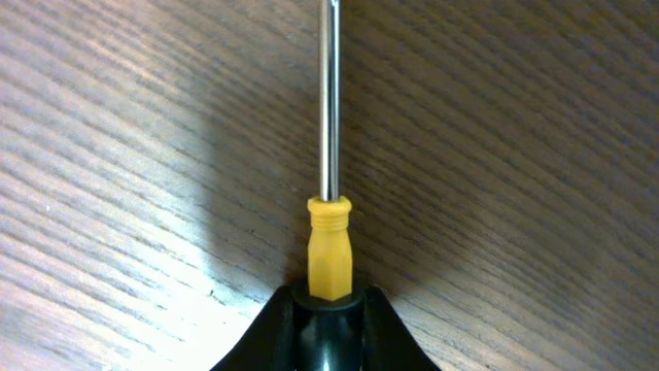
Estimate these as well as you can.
**Question:** Tell me the distance from the viewpoint to the surface at column 82, row 42. Report lengths in centimetres.
**Answer:** 7.9 cm.

**Question:** Is the separation between the surface at column 302, row 271 and the camera under 20 cm?
**Answer:** Yes.

**Question:** Compute the depth of the surface at column 228, row 97 in camera coordinates. Report lengths in centimetres.
**Answer:** 8.2 cm.

**Question:** How far away from the viewer does the surface at column 96, row 21 sit? Report lengths in centimetres.
**Answer:** 7.7 cm.

